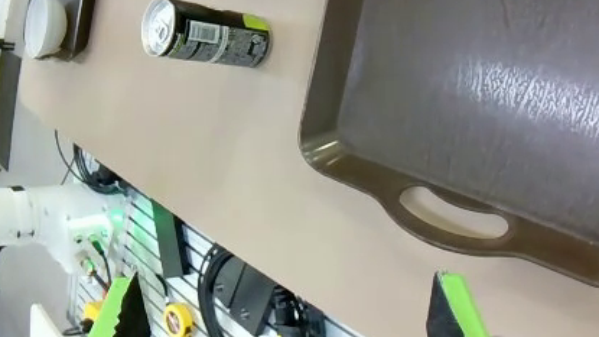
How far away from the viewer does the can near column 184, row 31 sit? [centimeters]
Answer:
It's 42.6 cm away.
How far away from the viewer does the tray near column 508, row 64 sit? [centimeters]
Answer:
It's 33.1 cm away.
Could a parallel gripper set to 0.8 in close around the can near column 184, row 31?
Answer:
no
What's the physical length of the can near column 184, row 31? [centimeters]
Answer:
Maybe 12.0 cm.
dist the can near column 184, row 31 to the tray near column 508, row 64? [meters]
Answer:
I'd say 0.257 m.
